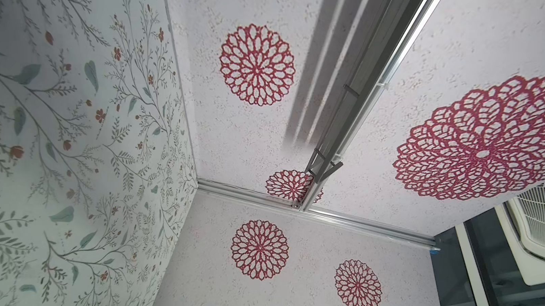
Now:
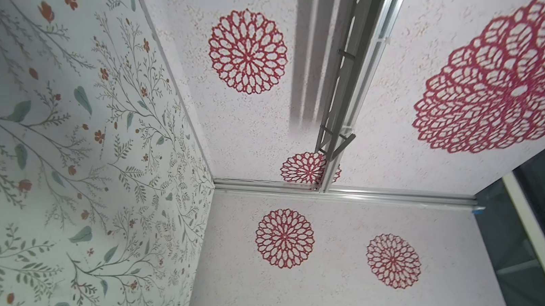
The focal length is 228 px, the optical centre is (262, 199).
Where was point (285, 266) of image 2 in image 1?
[257, 277]
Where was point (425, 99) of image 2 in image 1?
[407, 144]
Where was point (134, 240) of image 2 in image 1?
[113, 228]
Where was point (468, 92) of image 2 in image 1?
[443, 146]
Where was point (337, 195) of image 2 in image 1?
[315, 216]
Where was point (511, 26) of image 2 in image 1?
[485, 99]
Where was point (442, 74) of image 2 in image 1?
[425, 125]
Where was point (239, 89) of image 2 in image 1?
[242, 97]
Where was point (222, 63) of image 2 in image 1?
[230, 70]
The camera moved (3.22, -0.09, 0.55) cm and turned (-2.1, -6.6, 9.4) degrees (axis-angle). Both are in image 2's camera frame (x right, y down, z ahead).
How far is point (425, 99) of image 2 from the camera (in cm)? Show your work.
In image 1: (407, 144)
Lens distortion: small, but non-square pixels can throw off triangulation
Estimated depth ≈ 52.0 cm
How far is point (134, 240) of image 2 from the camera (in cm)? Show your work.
In image 1: (113, 228)
Lens distortion: small
With the camera's turn undone = (113, 228) rotated by (2.1, 6.6, -9.4) degrees = (154, 238)
Parallax in x = 154 − 134 = 20 px
Pixels from centre = 154 − 262 = -108 px
Depth = (focal length × move right − pixels from centre × move ahead) ÷ parallax = (228 × 3.22 − (-108) × 0.55) ÷ 20 = (734.16 − (-59.4)) ÷ 20 = 793.56 ÷ 20 = 39.7 cm
